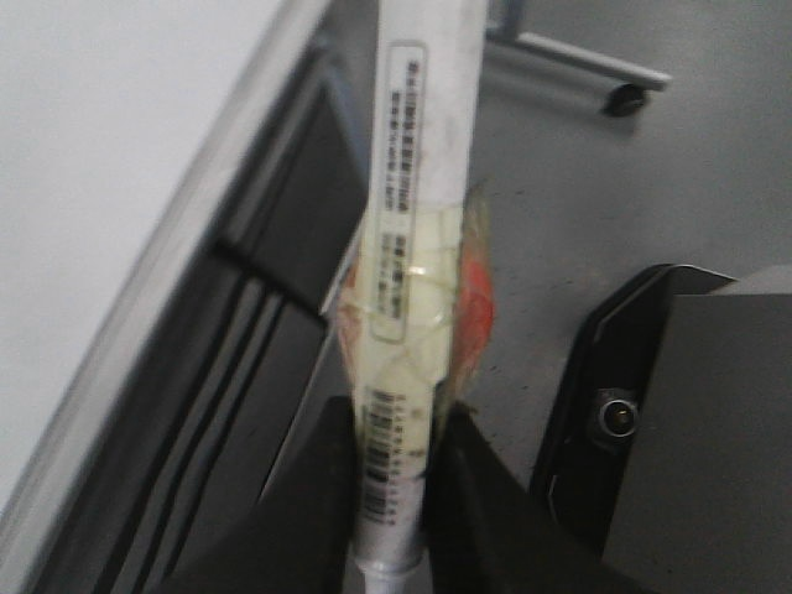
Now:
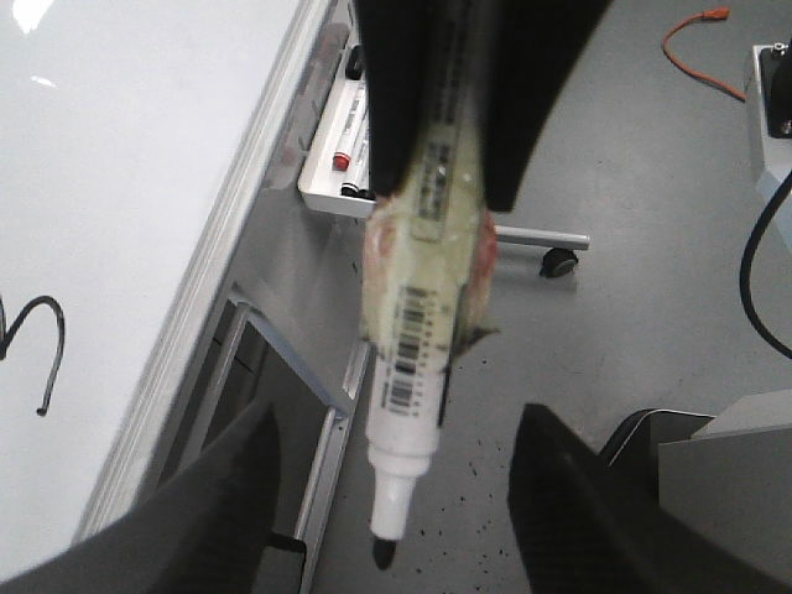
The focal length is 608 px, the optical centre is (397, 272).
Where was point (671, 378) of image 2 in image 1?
[704, 240]
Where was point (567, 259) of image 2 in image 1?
[635, 99]
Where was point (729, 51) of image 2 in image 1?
out of view
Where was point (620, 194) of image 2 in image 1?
[715, 37]
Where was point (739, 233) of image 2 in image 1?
out of view
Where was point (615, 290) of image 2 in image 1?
[677, 141]
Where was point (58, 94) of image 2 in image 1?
out of view
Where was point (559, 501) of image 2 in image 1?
on the gripper
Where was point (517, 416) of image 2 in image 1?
[540, 246]
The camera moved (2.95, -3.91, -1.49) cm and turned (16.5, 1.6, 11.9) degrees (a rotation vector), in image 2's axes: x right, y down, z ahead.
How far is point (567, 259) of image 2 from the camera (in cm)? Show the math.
Same point in image 1: (635, 99)
Lens distortion: small
With the camera's turn undone = (635, 99) rotated by (-16.5, -1.6, -11.9) degrees = (584, 238)
Parallax in y = 238 − 259 = -21 px
Pixels from centre = 238 − 272 = -34 px
Depth = (focal length × move down − pixels from centre × move ahead) / parallax = (608 × (-3.91) − (-34) × (-1.49)) / (-21) = (-2377.28 − 50.66) / (-21) = -2427.94 / (-21) = 115.6 cm
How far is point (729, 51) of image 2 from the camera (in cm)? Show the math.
Same point in image 1: out of view, so can't triangulate
Depth ≈ 137.0 cm
